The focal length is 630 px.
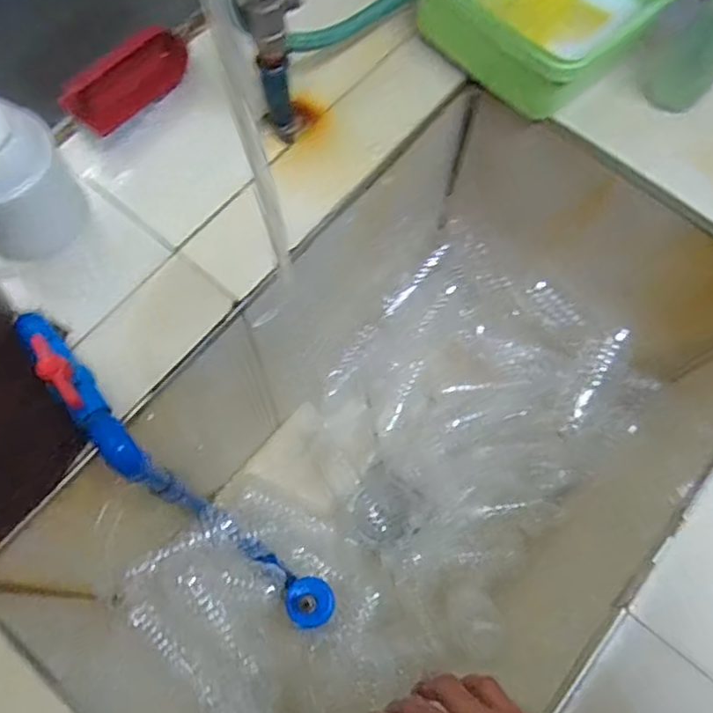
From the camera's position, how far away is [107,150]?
2.040ft

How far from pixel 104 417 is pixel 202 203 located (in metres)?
0.296

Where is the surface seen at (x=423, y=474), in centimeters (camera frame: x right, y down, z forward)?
(9.2, 16.4, 85.8)

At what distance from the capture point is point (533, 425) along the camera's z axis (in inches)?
31.98

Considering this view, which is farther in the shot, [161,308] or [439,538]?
[439,538]

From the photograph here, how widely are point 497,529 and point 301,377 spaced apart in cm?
33.2

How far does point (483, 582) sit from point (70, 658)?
1.572 ft

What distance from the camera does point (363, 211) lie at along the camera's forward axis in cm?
86.6

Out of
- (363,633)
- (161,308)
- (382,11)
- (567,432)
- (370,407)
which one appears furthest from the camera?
(370,407)

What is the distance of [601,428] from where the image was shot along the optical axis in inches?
29.11

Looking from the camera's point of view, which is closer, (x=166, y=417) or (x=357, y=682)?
(x=357, y=682)

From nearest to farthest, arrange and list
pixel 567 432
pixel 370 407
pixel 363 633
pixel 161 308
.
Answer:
pixel 161 308 → pixel 363 633 → pixel 567 432 → pixel 370 407

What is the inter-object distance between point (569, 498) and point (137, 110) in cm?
64.0

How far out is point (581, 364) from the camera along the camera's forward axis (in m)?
0.805

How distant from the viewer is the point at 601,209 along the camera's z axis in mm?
750

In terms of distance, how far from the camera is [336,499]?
0.871m

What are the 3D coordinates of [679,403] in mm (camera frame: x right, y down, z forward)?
(386, 58, 765)

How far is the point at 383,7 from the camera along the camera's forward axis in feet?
2.092

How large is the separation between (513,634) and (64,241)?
2.193ft

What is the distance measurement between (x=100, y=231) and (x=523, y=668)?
68.8 cm

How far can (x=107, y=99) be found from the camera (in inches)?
23.28

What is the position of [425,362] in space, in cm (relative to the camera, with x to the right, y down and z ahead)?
(9.7, 1.0, 89.1)

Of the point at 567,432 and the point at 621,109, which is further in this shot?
the point at 567,432
